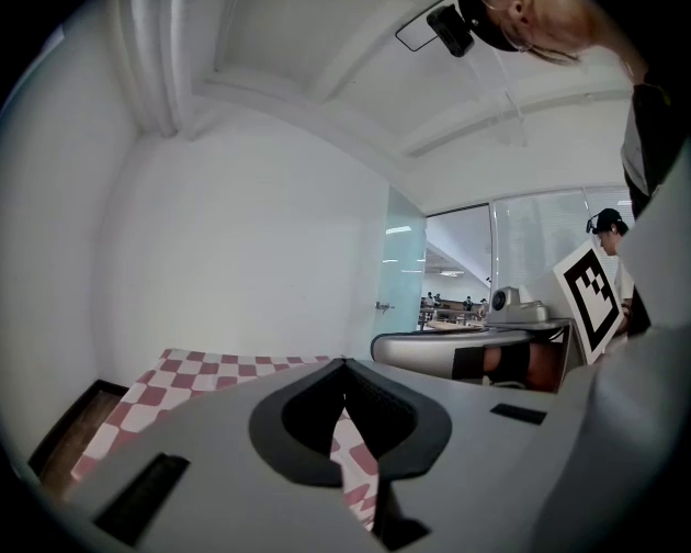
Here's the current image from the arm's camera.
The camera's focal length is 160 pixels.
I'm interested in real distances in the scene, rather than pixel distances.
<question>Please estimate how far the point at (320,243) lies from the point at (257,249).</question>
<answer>About 0.52 meters, straight-line.</answer>
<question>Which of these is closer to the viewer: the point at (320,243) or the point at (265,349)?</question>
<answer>The nearer one is the point at (265,349).</answer>
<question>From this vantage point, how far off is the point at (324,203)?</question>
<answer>The depth is 1.39 meters.</answer>
